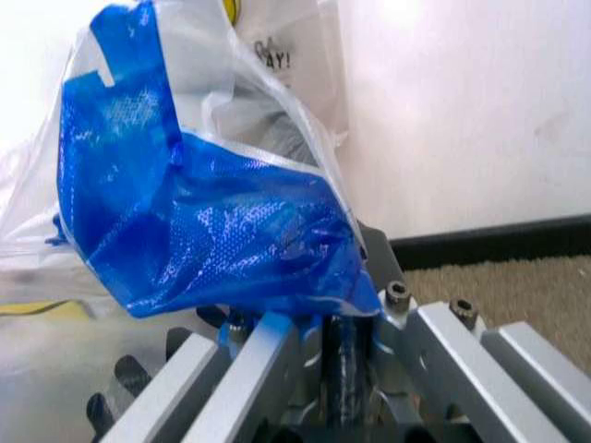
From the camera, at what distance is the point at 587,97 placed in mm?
318

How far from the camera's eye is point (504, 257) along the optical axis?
431 mm

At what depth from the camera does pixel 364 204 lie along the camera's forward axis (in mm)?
447

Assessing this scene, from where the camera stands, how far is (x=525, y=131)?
347 mm

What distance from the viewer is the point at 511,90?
1.083 ft

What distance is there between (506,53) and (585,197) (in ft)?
0.617

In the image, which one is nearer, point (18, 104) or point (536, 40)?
point (536, 40)

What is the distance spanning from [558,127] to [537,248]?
139 mm

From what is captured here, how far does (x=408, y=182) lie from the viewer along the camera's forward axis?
0.412 meters

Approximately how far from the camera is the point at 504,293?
0.409 meters

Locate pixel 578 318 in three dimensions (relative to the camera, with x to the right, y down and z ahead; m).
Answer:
(0.351, 0.087, 0.361)

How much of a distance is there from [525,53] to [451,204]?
0.156m

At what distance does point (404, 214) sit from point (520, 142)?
15.2 centimetres

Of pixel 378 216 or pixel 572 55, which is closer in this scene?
pixel 572 55

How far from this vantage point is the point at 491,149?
0.366 metres

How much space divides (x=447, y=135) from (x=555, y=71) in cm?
11.0

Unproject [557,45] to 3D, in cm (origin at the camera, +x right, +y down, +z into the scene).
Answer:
(27.1, -13.6, 30.1)

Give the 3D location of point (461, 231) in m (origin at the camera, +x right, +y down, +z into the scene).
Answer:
(0.247, 0.008, 0.432)

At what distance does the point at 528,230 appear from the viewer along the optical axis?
0.406m

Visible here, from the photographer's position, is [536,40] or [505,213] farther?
[505,213]

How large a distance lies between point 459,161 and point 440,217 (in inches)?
2.80
